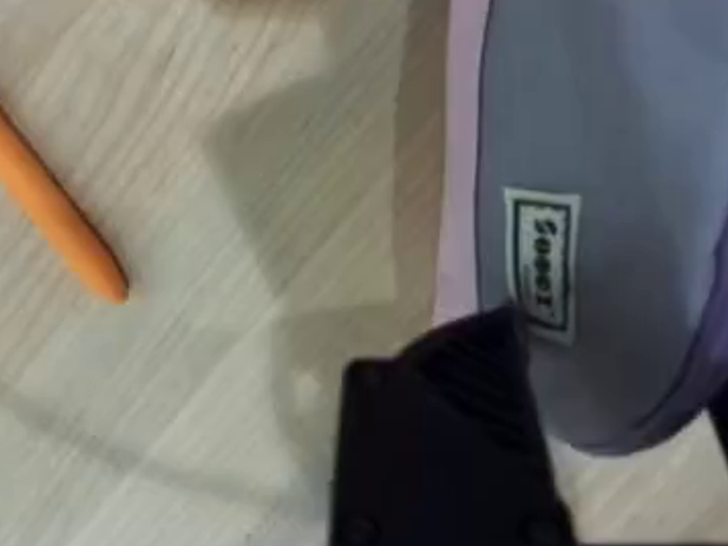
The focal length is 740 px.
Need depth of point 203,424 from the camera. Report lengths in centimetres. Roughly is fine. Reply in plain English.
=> Around 25 cm.
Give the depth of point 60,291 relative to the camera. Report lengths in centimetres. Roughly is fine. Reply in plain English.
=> Approximately 23 cm.
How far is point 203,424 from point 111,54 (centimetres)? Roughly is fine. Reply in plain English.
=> 12 cm or so.
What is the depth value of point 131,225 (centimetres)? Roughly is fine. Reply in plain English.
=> Roughly 23 cm.
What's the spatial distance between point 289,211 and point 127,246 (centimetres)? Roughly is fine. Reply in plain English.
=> About 5 cm.
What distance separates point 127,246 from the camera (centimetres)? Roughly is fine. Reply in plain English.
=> Its depth is about 23 cm.
